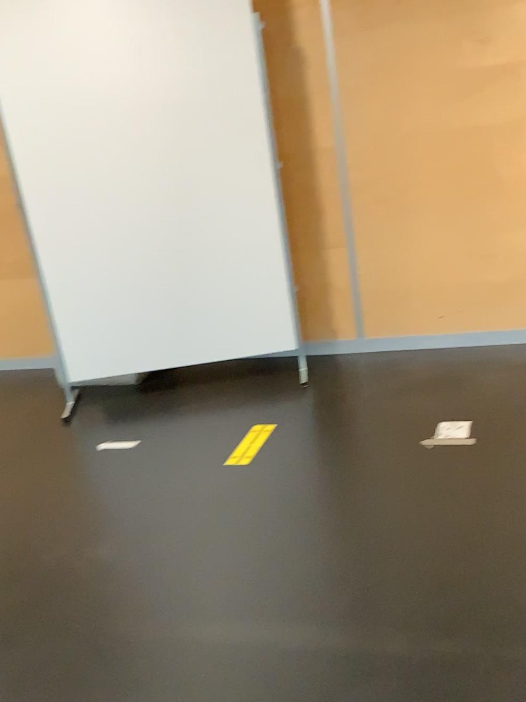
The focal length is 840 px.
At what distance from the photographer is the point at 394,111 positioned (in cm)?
411

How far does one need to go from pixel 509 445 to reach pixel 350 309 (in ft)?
4.97

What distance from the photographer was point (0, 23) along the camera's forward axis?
3.87 meters

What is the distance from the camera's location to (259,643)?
226 cm

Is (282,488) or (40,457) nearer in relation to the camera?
(282,488)

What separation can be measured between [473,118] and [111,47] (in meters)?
1.69

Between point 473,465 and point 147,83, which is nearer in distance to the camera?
point 473,465

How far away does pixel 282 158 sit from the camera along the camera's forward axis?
4303mm

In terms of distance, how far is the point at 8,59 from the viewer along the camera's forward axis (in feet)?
12.8

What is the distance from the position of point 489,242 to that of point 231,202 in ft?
4.17

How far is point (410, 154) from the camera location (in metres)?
4.15

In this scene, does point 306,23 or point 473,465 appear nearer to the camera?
point 473,465

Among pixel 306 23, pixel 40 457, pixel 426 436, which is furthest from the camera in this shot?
pixel 306 23

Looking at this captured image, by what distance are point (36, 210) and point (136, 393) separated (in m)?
1.04

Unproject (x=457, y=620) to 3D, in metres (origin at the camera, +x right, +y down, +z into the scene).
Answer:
(0.52, 0.72, 2.24)

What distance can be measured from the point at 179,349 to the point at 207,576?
6.11ft

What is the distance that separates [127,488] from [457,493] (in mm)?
1281

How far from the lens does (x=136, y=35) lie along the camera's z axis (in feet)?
12.7

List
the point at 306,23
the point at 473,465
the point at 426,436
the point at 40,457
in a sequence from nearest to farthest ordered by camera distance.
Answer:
the point at 473,465
the point at 426,436
the point at 40,457
the point at 306,23

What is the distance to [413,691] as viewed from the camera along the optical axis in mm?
1998

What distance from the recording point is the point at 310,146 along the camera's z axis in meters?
4.30

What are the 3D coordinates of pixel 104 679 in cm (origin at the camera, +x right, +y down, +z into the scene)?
(-43, 88, 221)

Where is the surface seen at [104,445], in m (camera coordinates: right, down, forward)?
(-0.72, 0.43, 3.78)
